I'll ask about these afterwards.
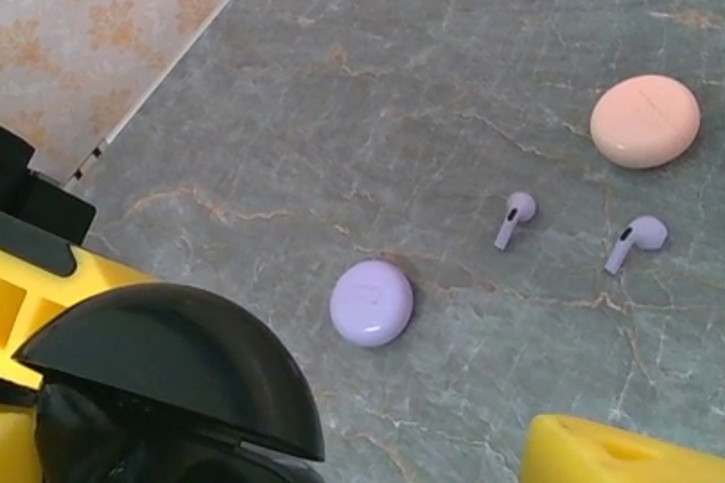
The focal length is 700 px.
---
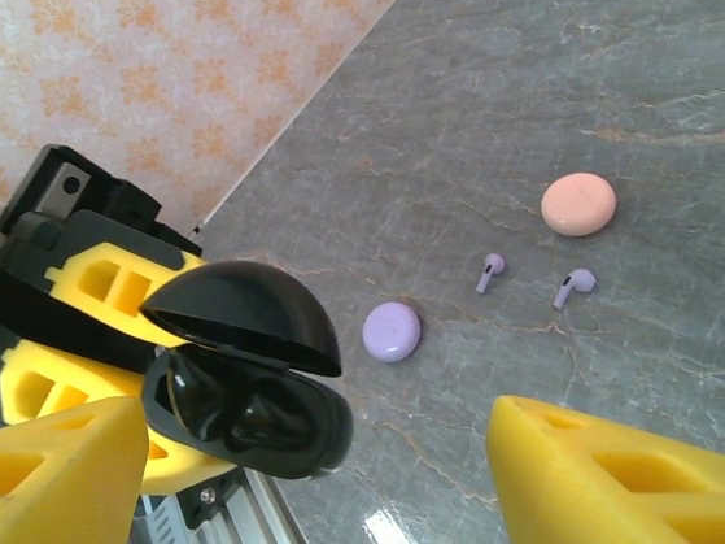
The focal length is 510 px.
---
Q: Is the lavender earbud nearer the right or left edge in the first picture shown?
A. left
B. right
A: B.
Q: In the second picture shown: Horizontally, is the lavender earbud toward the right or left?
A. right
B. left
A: A.
